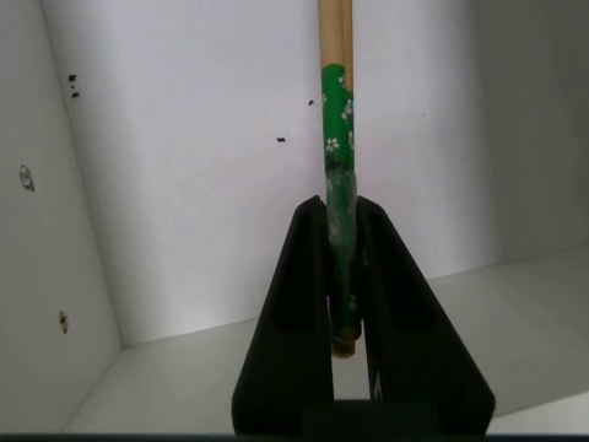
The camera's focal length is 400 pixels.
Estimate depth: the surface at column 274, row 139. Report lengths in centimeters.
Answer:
That's 23 centimeters.
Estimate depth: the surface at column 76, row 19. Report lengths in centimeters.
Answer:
That's 22 centimeters.
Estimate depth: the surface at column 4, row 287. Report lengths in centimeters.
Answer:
That's 14 centimeters.
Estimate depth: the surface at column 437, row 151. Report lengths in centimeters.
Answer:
That's 24 centimeters.
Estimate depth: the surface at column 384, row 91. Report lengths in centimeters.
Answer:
That's 23 centimeters.
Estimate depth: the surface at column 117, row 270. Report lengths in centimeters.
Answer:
That's 23 centimeters.
